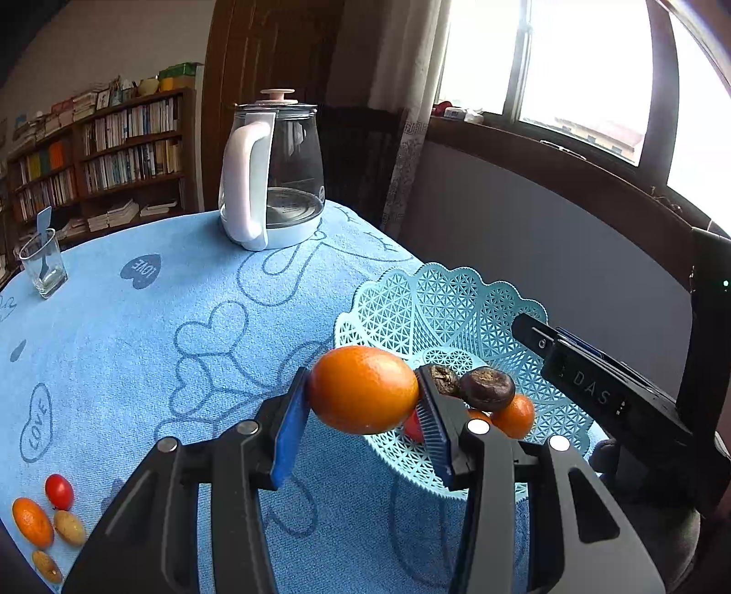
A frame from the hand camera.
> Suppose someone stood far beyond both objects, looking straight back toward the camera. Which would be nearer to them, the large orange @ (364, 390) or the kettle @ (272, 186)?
The kettle.
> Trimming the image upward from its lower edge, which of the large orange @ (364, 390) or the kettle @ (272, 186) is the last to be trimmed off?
The kettle.
